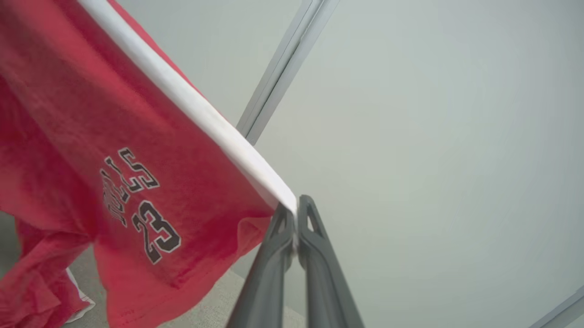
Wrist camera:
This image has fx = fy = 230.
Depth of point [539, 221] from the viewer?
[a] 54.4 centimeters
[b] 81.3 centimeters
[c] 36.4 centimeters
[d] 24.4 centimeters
[a] 54.4 centimeters
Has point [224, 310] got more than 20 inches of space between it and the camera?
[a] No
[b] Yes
[a] No
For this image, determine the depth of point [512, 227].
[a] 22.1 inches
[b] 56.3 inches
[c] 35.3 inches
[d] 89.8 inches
[a] 22.1 inches
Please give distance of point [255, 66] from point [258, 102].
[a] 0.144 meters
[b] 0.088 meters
[b] 0.088 meters
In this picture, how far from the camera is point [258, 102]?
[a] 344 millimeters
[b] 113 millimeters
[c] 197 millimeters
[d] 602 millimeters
[d] 602 millimeters
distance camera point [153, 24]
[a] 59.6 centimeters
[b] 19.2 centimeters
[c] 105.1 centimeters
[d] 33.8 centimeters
[a] 59.6 centimeters
